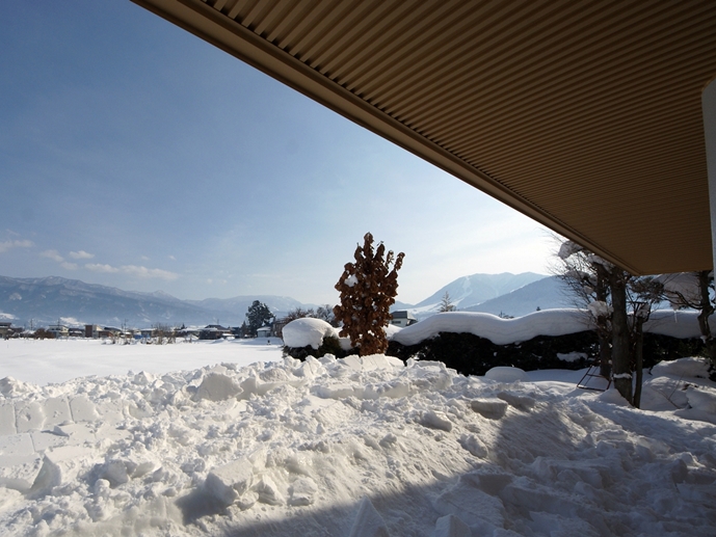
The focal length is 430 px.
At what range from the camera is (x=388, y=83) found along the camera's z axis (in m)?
2.90

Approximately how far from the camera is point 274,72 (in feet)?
9.31

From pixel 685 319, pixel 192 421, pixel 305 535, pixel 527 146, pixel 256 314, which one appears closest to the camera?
pixel 305 535

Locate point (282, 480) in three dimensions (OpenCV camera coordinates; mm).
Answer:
(-407, 1142, 2345)

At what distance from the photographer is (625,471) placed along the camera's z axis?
3313mm

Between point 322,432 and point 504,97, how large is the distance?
270 centimetres

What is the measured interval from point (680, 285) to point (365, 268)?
7335 mm

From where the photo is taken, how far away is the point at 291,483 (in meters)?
2.35

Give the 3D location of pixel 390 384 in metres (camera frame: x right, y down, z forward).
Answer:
(0.32, 1.16, 4.32)

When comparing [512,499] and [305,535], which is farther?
[512,499]

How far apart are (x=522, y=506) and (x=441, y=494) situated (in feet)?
1.73

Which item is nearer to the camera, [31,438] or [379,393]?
[31,438]

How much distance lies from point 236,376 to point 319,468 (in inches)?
78.0

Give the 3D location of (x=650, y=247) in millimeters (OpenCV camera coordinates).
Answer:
(4503, -320, 6562)

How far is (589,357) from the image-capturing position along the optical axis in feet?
36.5

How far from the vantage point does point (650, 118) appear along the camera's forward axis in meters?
3.25

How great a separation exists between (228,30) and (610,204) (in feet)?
14.7

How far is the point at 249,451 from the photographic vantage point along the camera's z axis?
263 cm

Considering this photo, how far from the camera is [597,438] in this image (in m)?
4.04

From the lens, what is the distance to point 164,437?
2699mm

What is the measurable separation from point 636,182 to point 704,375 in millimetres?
7391

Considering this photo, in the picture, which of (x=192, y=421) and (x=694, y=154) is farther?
(x=694, y=154)

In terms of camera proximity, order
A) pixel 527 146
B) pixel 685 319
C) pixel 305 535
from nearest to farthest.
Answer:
pixel 305 535, pixel 527 146, pixel 685 319
